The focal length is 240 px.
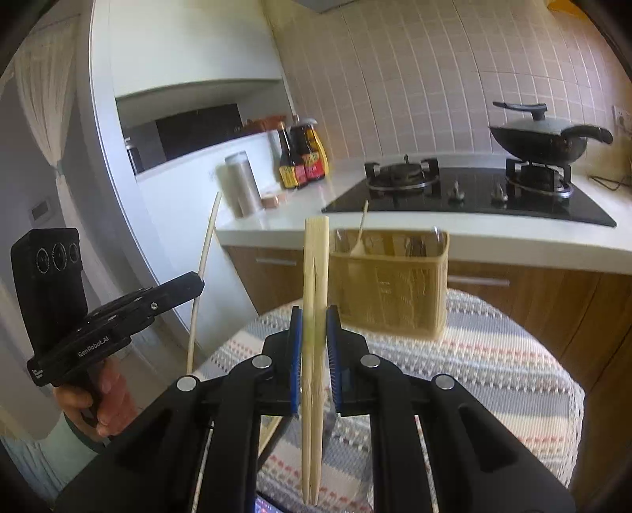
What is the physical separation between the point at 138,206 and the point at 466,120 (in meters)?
1.069

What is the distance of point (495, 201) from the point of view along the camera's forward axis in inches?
15.28

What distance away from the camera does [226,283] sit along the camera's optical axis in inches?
30.13

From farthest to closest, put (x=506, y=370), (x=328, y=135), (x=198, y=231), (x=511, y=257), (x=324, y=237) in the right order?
(x=328, y=135), (x=198, y=231), (x=511, y=257), (x=506, y=370), (x=324, y=237)

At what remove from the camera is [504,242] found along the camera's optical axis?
0.299 m

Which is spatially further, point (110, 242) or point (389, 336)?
point (110, 242)

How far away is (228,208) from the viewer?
2.458 feet

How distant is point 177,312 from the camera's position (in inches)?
23.74

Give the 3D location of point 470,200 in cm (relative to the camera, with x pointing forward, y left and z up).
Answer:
(42.7, -32.8, 12.0)

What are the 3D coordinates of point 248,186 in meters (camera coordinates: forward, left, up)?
(0.684, 0.200, 0.211)

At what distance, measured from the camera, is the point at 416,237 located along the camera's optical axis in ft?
1.021

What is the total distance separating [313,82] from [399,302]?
38.84 inches

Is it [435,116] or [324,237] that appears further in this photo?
[435,116]

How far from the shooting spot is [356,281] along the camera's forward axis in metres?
0.329

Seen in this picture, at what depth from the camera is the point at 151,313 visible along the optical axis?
133 mm

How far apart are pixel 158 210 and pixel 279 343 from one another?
2.094 feet

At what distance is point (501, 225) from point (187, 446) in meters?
0.464

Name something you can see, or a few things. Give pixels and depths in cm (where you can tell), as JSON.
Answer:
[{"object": "lidded wok", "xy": [544, 133]}, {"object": "striped tablecloth", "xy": [493, 355], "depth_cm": 24.6}, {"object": "black gas hob", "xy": [466, 197], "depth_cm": 44.9}, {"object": "basket", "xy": [395, 284], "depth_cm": 29.3}]
